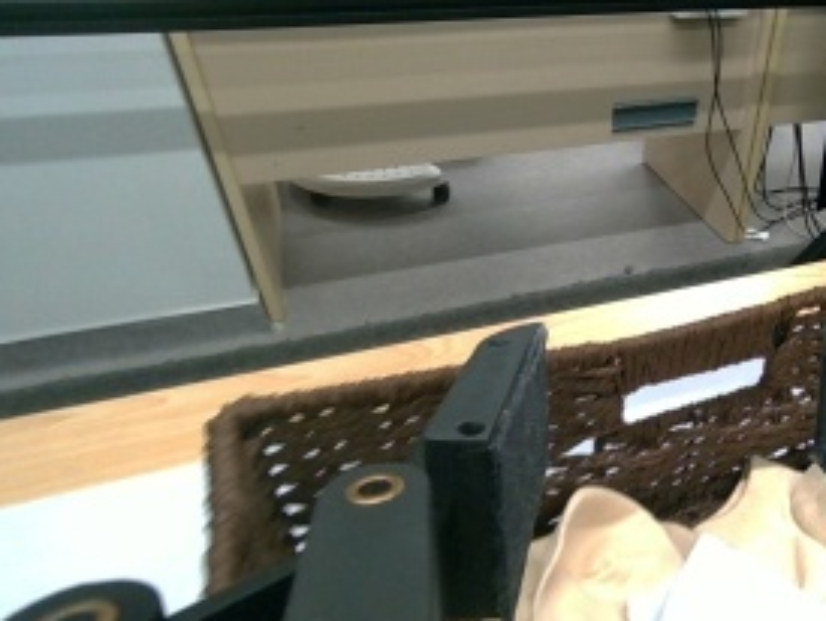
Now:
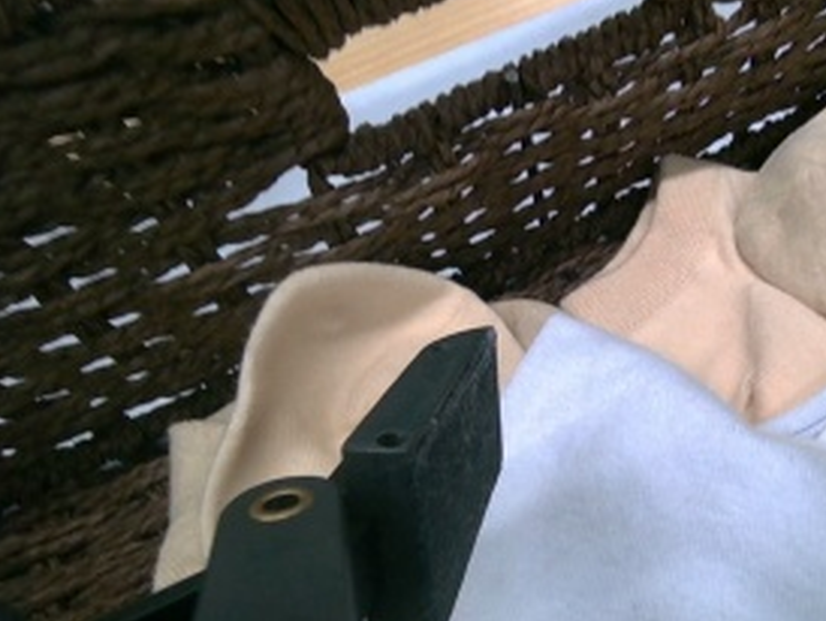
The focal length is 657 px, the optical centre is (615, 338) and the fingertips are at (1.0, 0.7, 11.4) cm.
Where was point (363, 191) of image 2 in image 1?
[617, 454]
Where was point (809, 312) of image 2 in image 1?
out of view
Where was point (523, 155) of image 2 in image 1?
[688, 447]
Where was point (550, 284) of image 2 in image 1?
[682, 518]
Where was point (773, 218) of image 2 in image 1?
[812, 500]
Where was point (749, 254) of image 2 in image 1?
[799, 518]
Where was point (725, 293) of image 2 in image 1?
[785, 538]
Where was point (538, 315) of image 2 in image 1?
[683, 533]
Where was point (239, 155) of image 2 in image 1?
[577, 430]
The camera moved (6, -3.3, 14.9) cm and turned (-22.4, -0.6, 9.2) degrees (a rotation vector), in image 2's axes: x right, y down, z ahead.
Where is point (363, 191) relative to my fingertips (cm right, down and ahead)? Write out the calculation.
Same point in image 1: (617, 454)
Lens distortion: small
Without the rotation = (617, 454) rotated by (22.4, 0.6, -9.2) degrees = (622, 192)
Disparity in x = 622 − 363 = 259 px
Pixels from centre = 622 − 615 = 7 px
Depth = (focal length × move right − pixels from centre × move ahead) ÷ disparity = (657 × 6 − 7 × 14.9) ÷ 259 = (3942 − 104.3) ÷ 259 = 3837.7 ÷ 259 = 14.8 cm
Right of the camera = (x − centre x) × depth ÷ focal length = (363 − 615) × 14.8 ÷ 657 = -5.7 cm
Down from the camera = (y − centre y) × depth ÷ focal length = (191 − 338) × 14.8 ÷ 657 = -3.3 cm
From the fingertips = (right, down, depth) − fingertips = (-5.7, -3.3, 14.8) − (1.0, 0.7, 11.4) = (-6.7, -4.0, 3.4) cm
Is that point where the fingertips would close? no
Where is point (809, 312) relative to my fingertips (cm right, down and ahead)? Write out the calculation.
Same point in image 1: out of view, so can't triangulate
Estimated depth ≈ 16.8 cm
Right of the camera = (x − centre x) × depth ÷ focal length = (809 − 615) × 16.8 ÷ 657 = 5.0 cm
Down from the camera = (y − centre y) × depth ÷ focal length = (312 − 338) × 16.8 ÷ 657 = -0.7 cm
From the fingertips = (right, down, depth) − fingertips = (5.0, -0.7, 16.8) − (1.0, 0.7, 11.4) = (4.0, -1.4, 5.4) cm
Is that point where the fingertips would close? no
